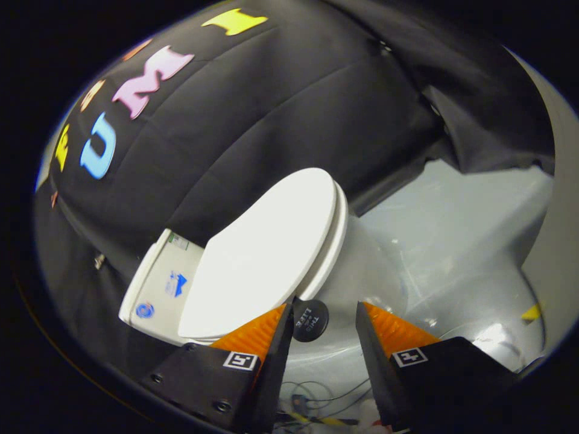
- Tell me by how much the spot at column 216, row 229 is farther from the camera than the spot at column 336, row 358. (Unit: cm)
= 43.9
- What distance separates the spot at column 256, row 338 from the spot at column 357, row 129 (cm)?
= 77.9
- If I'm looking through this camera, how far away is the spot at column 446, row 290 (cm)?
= 35.8
